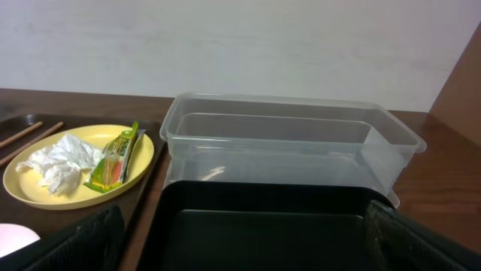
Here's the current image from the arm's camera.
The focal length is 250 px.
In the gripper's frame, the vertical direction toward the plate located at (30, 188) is down.
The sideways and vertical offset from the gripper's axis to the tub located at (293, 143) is 61 mm to the right and 53 mm down.
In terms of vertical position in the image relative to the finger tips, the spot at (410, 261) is further down.
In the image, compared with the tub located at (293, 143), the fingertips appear lower.
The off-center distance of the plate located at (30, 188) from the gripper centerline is 265 mm to the left.
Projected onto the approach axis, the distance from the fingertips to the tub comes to 177 mm.
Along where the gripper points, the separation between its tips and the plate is 177 mm.
